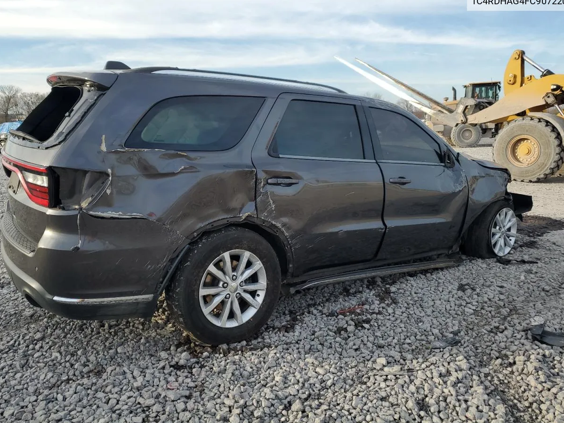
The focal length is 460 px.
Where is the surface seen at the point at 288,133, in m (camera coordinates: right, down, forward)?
(0.05, -0.56, 3.26)

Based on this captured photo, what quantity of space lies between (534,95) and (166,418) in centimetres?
1205

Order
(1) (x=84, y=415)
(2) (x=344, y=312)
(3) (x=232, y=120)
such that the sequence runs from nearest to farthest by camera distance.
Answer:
(1) (x=84, y=415) → (3) (x=232, y=120) → (2) (x=344, y=312)

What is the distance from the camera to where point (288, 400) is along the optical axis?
252cm

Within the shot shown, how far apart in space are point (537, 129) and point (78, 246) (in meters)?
10.8

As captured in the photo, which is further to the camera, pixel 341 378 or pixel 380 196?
pixel 380 196

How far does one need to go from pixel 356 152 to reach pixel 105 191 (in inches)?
76.9

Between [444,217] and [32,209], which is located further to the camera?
[444,217]

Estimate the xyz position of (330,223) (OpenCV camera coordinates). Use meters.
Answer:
(0.36, 0.09, 3.40)

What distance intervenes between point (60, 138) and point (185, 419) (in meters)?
1.70

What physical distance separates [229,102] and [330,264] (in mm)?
1443

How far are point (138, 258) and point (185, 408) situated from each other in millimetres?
871

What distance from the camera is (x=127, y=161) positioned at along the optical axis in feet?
8.51

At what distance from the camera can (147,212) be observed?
262 centimetres

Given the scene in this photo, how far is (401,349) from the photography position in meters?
3.07

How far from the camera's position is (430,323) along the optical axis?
3431 millimetres

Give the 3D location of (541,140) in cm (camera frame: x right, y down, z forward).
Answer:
(590, -161, 1044)

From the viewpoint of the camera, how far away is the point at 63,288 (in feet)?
8.35

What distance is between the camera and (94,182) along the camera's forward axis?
2539 mm

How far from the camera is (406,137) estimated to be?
4.06m

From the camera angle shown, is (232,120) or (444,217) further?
(444,217)

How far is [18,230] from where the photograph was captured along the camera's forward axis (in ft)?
9.47

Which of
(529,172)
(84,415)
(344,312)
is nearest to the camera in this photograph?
(84,415)
